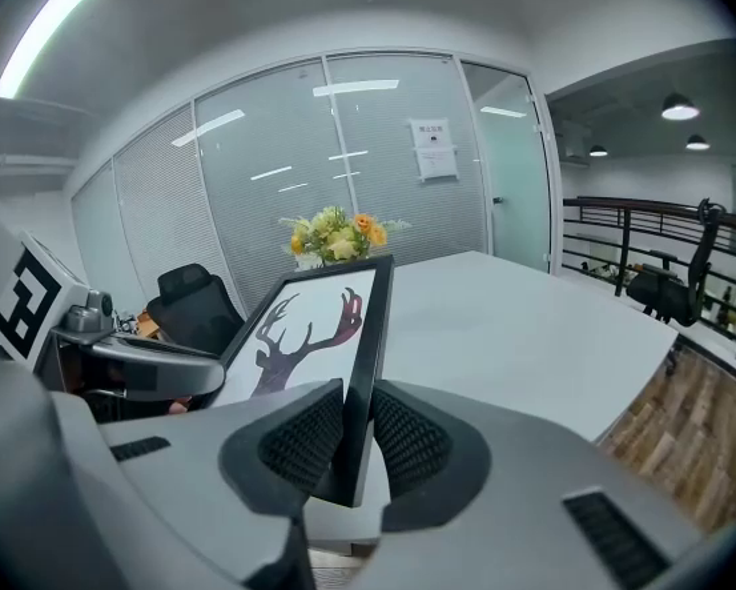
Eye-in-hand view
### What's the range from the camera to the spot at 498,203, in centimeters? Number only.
204.6

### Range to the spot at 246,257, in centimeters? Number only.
144.5

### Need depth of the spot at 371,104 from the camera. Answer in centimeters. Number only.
115.2

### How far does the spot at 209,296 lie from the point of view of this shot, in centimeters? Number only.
110.4

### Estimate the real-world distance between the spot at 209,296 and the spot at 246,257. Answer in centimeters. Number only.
46.7

